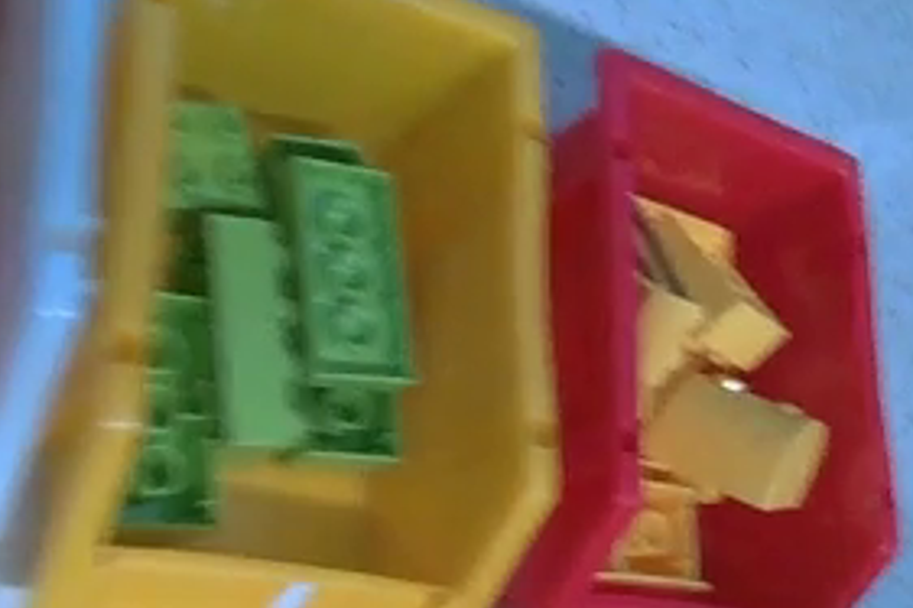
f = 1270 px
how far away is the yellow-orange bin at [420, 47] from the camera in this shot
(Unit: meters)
0.352 meters.
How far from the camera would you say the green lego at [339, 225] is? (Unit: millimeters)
Looks like 359 millimeters.
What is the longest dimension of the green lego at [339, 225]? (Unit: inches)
2.5 inches or so.
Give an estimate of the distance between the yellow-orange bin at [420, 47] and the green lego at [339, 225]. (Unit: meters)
~0.054 meters
